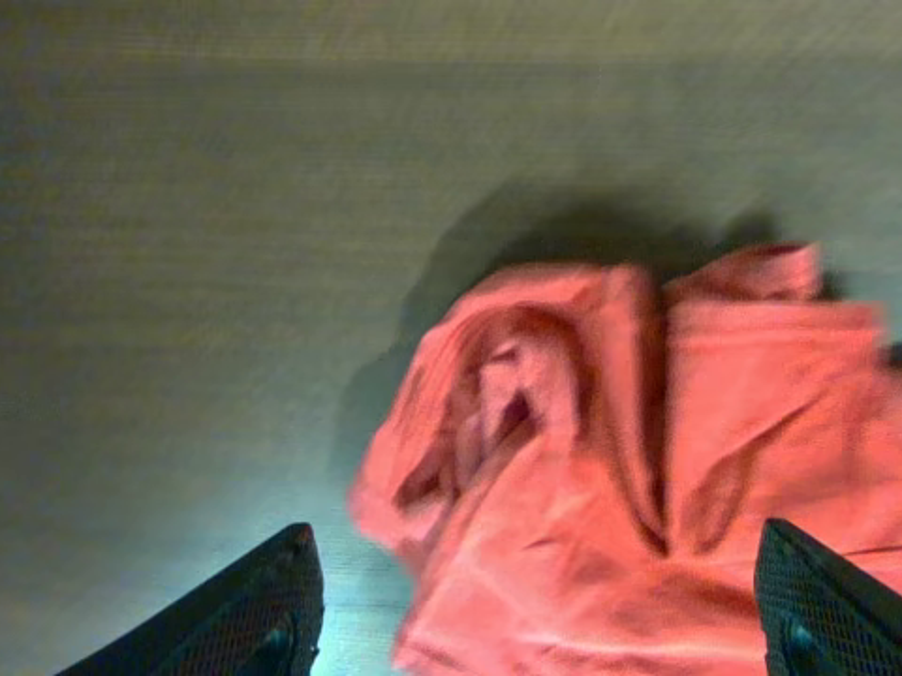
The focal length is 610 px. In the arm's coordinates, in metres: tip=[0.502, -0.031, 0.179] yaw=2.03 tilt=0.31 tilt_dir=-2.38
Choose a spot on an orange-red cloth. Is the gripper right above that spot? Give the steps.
Orange-red cloth: at (619, 421)
Where the gripper would land: (575, 368)
Error right in the picture ≈ 0.018 m
Error up in the picture ≈ -0.020 m
Picture right, in the arm's axes = (cos(yaw), sin(yaw)) = (cos(2.03), sin(2.03)) = (-0.443, 0.896)
Picture up, in the arm's axes = (-sin(yaw), cos(yaw)) = (-0.896, -0.443)
Move = error right * picture right + error up * picture up = 0.018 * (-0.443, 0.896) + (-0.020) * (-0.896, -0.443) = (0.010, 0.025) m
Target = tip + move = (0.502, -0.031) + (0.010, 0.025) = (0.512, -0.006) m
Distance to move = sqrt(0.010^2 + 0.025^2) = 0.027 m
Lined up (within 0.02 m)? 0.027 >= 0.02, so no
